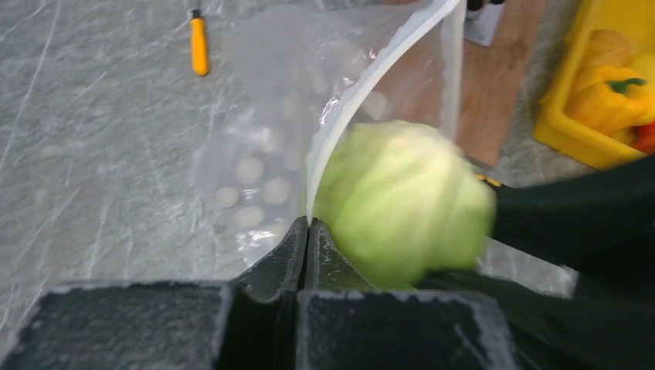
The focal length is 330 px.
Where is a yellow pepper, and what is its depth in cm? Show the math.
Position in the image: (610, 103)
Edge pixels: (596, 129), (627, 68)
Span in the image = √((627 - 596)² + (129 - 68)²) = 68 px
True span ≈ 7.8 cm
Depth = focal length × true span / span in the image = 330 × 7.8 / 68 = 37.9 cm
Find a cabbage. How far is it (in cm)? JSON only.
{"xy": [405, 204], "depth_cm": 13.5}
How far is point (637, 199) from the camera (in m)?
0.110
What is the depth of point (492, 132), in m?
0.416
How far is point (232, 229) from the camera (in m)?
0.369
